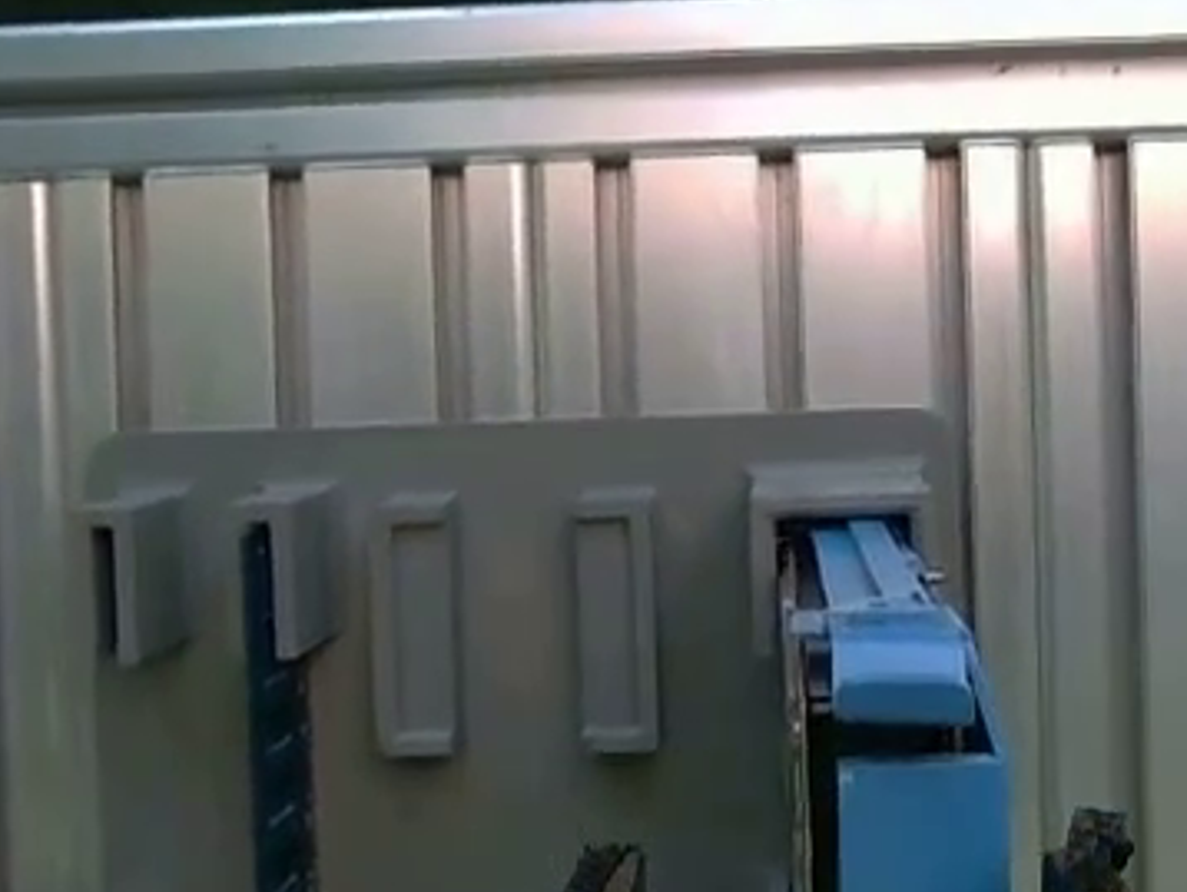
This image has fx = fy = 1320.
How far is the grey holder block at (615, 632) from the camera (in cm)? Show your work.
Physical span ≈ 6.0 cm
Endpoints: (610, 488), (621, 753)
Span in the image = √((621 − 610)² + (753 − 488)²) = 265 px
Distance from the camera = focal length × physical span ÷ span in the image = 1320 × 6.0 ÷ 265 = 29.9 cm
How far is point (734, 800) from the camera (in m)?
0.307
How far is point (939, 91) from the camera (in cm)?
31.3
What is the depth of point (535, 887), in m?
0.308
